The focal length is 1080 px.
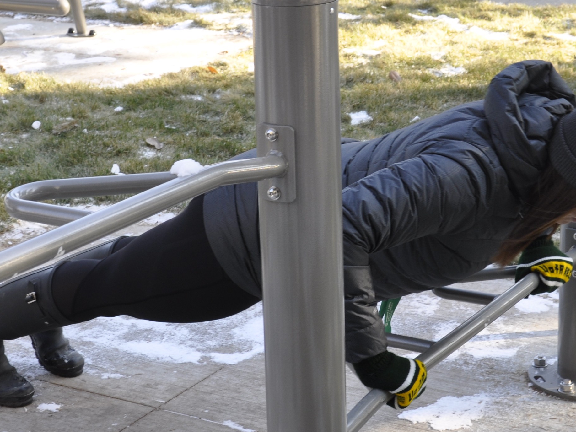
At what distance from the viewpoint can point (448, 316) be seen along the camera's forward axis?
3.31 m

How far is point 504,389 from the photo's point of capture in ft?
9.44

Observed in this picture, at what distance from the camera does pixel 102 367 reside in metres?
3.05

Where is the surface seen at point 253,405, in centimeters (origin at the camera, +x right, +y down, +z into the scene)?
(-9, 49, 281)

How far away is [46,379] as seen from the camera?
298cm

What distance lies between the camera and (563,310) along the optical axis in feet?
9.26

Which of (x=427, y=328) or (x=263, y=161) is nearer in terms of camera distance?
(x=263, y=161)

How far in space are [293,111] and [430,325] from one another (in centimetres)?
191

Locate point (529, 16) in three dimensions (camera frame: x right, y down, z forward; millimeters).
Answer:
(1557, -1288, 6907)

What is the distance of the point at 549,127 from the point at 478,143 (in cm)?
16

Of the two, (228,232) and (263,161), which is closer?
(263,161)

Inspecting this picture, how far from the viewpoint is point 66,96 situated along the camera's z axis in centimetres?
551

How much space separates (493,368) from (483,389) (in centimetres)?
13

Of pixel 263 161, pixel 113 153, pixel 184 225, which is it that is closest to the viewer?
pixel 263 161

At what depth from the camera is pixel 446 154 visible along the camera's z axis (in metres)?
2.10

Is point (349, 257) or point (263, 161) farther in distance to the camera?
point (349, 257)

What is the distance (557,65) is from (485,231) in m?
3.69

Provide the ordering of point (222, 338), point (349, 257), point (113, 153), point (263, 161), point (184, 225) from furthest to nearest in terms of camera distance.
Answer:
point (113, 153)
point (222, 338)
point (184, 225)
point (349, 257)
point (263, 161)

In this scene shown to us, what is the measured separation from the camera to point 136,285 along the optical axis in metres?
2.37

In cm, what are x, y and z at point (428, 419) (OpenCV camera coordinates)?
(35, 51, 272)

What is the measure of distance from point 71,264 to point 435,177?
915mm

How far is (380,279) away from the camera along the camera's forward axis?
231 centimetres

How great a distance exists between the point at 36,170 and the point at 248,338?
158cm
